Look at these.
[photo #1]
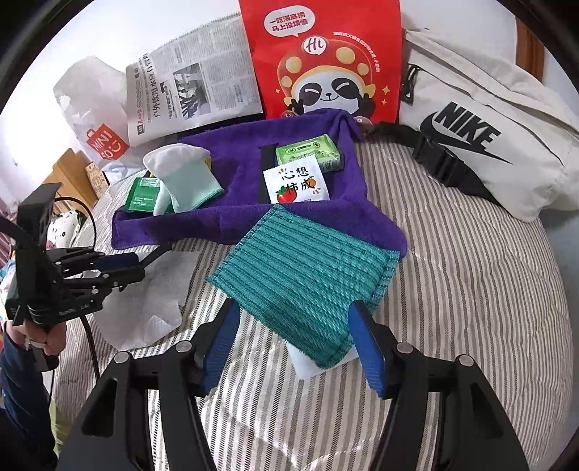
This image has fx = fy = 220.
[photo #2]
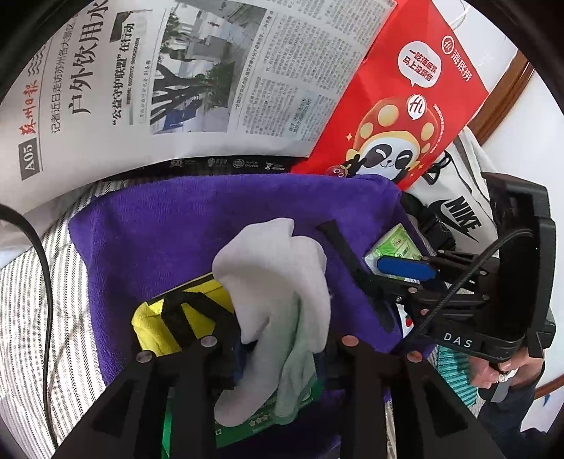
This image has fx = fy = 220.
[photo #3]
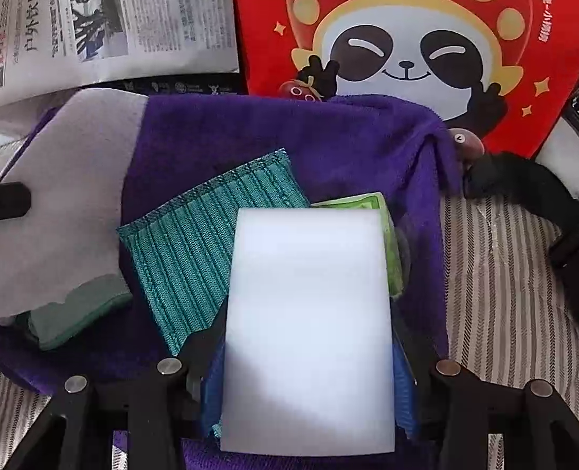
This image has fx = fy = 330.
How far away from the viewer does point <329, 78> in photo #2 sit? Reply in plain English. Maybe 13.6 cm.
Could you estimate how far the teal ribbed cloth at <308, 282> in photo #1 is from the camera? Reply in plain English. Its depth is about 14.5 cm.
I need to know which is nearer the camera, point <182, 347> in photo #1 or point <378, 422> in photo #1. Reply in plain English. It's point <182, 347> in photo #1.
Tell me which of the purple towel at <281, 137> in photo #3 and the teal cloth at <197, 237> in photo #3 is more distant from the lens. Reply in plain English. It would be the purple towel.
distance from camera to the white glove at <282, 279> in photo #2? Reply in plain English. Close to 8.6 cm.
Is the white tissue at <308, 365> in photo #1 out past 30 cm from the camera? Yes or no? No.
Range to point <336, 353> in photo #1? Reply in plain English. It's roughly 12.1 cm from the lens.
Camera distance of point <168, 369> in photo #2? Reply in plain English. Roughly 6.7 cm.
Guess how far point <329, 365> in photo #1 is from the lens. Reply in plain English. That's 11.9 cm.
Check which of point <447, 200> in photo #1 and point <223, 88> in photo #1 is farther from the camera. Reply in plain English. The farther one is point <223, 88> in photo #1.
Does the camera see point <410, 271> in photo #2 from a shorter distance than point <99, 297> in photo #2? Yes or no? No.
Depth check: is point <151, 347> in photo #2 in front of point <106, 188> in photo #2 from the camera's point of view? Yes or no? Yes.
